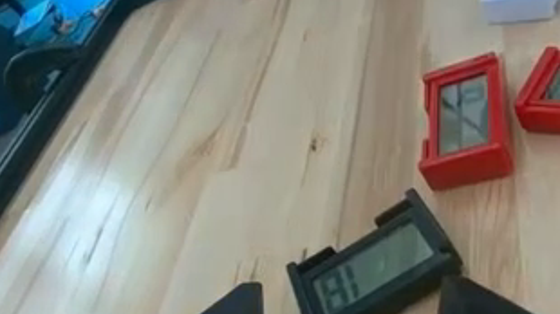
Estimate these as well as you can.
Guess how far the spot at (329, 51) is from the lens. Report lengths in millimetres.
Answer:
377
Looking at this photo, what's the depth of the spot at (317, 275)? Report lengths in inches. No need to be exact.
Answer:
9
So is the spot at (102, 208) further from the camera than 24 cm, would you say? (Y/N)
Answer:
Y
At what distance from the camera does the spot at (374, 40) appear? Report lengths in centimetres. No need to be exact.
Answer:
36
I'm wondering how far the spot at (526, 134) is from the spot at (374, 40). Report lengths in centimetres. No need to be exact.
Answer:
14
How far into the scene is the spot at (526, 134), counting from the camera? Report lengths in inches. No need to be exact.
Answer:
9
